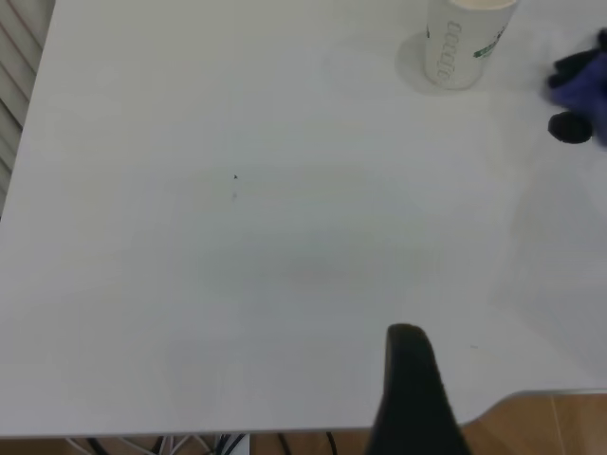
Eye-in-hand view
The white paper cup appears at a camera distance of 51.3 centimetres.
